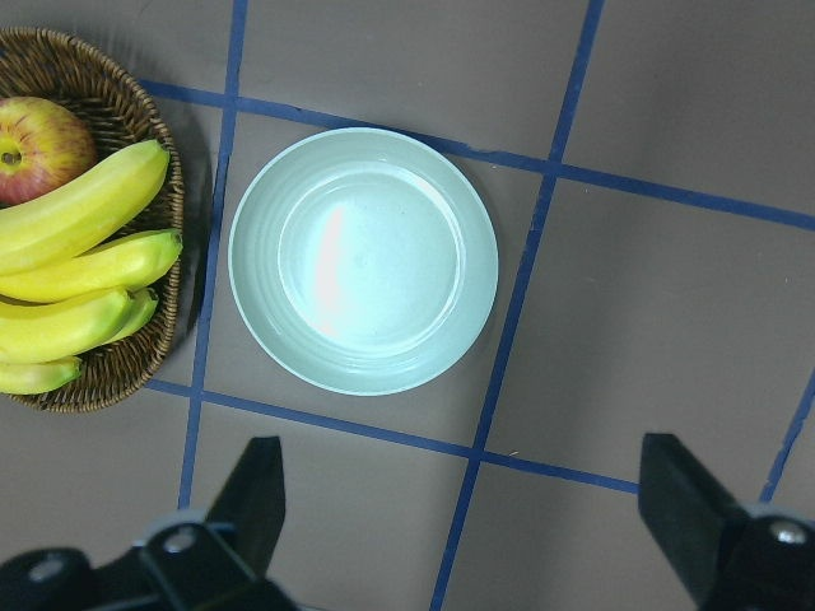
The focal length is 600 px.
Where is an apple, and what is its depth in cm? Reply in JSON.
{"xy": [37, 148], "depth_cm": 37.9}
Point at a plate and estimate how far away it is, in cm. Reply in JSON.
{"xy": [363, 260], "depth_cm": 44.8}
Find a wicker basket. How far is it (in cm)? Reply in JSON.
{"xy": [108, 381], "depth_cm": 46.5}
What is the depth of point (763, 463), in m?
0.477
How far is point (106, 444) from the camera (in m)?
0.513
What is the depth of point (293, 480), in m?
0.510
